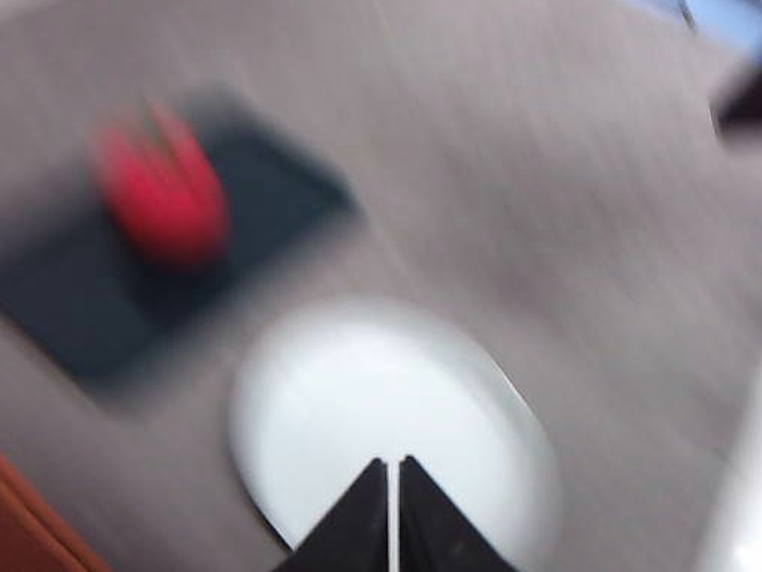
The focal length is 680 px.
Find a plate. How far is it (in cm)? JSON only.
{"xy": [398, 420], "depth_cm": 45.1}
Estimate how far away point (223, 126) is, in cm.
64.0
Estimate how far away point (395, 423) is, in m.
0.449
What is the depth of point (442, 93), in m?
0.732
